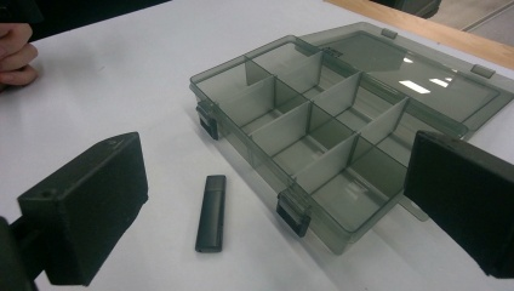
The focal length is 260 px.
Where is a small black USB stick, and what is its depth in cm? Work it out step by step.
Location: (211, 212)
Edge pixels: (208, 253), (213, 175)
Span in the image = sqrt((213 - 208)^2 + (253 - 175)^2) = 78 px
Physical span: about 6.1 cm
Distance = focal length * physical span / span in the image = 260 * 6.1 / 78 = 20.3 cm
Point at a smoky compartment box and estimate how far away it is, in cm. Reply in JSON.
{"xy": [314, 140], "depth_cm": 24.3}
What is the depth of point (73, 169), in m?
0.07
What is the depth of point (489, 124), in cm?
24.4
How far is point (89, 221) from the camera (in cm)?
6.2
